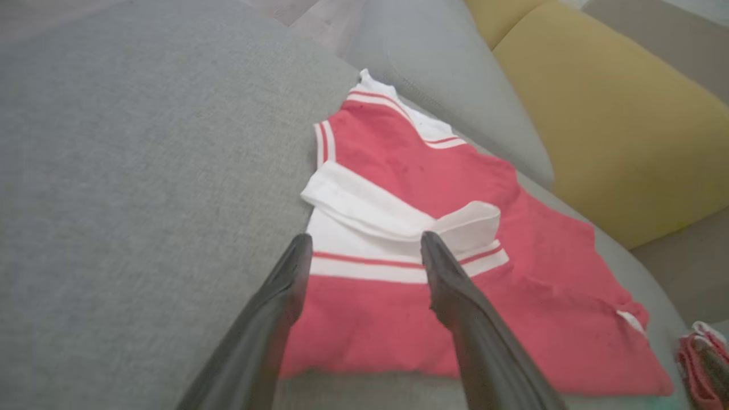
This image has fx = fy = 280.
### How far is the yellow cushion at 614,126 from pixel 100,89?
93.4 centimetres

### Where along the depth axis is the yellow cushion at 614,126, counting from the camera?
66.0 centimetres

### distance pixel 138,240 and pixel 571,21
145.3 centimetres

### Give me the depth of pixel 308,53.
29.4 centimetres

